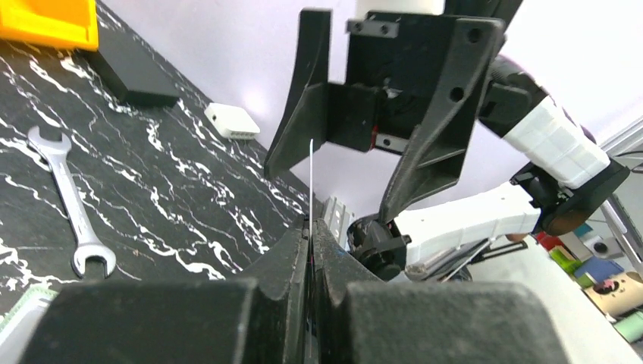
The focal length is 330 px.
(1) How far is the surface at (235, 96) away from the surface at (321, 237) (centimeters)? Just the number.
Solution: 65.9
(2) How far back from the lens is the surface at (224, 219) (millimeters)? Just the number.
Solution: 462
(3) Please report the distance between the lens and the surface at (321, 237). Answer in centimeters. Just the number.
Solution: 11.3
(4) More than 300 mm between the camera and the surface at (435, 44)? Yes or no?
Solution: No
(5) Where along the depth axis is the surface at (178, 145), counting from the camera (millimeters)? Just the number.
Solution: 501
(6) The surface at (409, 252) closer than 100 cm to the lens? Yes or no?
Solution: Yes
